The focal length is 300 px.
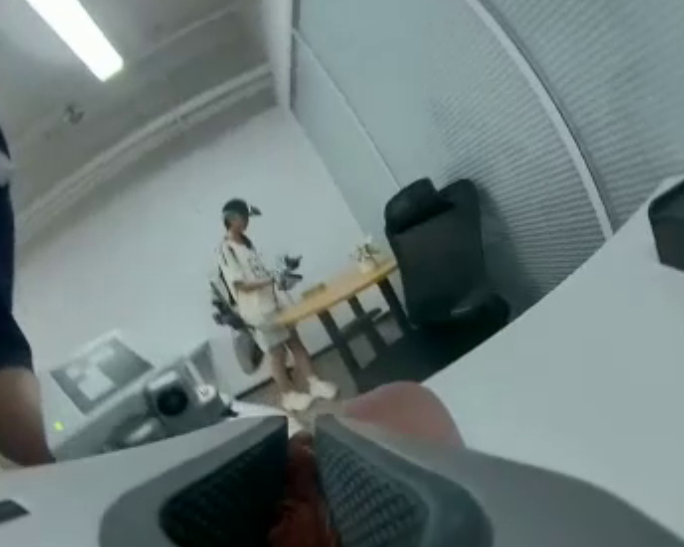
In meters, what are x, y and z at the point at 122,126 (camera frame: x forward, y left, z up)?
(2.572, 2.356, 1.642)

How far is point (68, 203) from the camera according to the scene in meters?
2.497

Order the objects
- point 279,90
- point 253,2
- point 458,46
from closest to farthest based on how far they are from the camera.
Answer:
point 458,46 → point 253,2 → point 279,90

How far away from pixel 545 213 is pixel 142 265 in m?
3.363

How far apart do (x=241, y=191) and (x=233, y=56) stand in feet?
4.838

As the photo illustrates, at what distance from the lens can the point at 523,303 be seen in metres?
1.299

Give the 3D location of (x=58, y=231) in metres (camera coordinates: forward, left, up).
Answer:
(2.677, 3.385, 0.519)

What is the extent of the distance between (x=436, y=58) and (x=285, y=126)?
7.212 feet

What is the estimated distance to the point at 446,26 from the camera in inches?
32.38

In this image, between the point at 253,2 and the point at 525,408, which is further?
the point at 253,2

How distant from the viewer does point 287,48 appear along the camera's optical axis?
1.849 m

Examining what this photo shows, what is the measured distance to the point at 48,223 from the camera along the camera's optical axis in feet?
8.728

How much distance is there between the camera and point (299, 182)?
2.848m

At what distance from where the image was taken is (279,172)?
2.835m

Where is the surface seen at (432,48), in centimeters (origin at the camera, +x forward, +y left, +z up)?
(93.7, -34.7, 80.5)

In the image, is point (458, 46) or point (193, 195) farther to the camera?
point (193, 195)

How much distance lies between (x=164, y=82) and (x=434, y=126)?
111.56 inches

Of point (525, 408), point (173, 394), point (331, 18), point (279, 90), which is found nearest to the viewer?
point (173, 394)

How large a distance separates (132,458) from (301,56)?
236.1 centimetres

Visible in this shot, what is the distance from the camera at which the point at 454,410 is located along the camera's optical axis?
1.042ft

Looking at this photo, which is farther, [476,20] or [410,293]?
[410,293]

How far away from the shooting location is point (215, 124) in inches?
109.40

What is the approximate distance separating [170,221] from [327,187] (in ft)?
5.462
